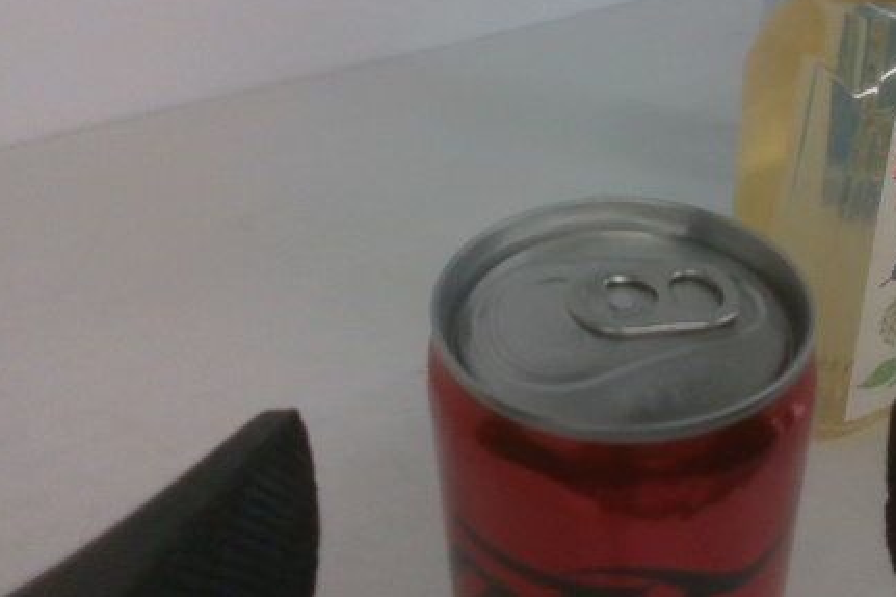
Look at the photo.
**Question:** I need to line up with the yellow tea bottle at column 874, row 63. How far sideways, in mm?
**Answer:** 75 mm right

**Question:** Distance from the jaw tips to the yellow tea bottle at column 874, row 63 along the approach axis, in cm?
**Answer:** 14.8 cm

